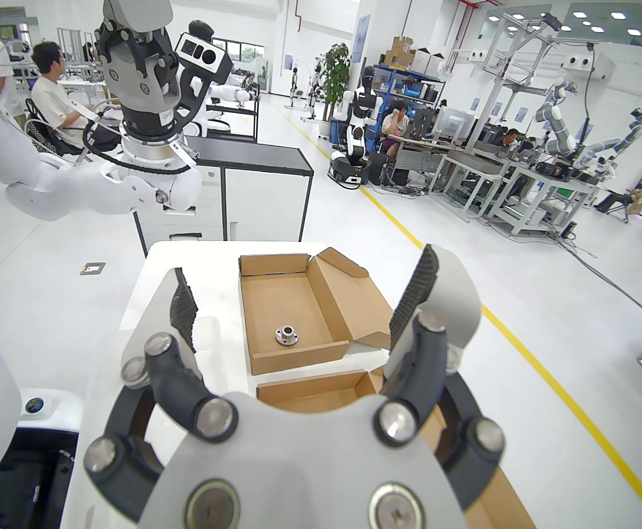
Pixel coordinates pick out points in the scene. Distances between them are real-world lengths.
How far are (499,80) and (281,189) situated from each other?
4.362m

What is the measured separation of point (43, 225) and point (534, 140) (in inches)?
241.53

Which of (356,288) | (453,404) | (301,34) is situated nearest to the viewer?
(453,404)

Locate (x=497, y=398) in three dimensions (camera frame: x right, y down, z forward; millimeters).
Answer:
(1074, 805, 1286)

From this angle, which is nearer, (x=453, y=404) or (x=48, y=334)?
(x=453, y=404)

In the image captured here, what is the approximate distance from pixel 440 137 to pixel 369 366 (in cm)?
449.3

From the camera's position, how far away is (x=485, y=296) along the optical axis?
6.670 feet

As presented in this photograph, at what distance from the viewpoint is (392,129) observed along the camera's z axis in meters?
3.646

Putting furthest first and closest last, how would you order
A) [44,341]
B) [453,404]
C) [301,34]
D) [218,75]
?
[301,34]
[44,341]
[218,75]
[453,404]

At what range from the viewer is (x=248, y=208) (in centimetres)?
106.5

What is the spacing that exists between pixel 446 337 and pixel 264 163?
1.039m

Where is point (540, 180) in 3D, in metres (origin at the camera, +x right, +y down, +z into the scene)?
(2.985, -0.978, 2.876)

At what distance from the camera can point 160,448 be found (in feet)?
1.219

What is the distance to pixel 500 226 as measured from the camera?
340.0 cm

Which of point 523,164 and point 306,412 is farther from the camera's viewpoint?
point 523,164

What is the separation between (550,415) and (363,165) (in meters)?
3.280

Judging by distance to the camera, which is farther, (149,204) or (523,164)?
(523,164)

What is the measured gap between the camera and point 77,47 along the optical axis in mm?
4424

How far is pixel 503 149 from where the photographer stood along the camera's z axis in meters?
3.727

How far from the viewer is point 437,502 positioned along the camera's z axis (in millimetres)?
46

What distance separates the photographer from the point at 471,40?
488.2 cm

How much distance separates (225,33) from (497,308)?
7.173 meters

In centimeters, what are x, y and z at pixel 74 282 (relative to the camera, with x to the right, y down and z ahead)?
(-152.1, 17.0, 154.2)
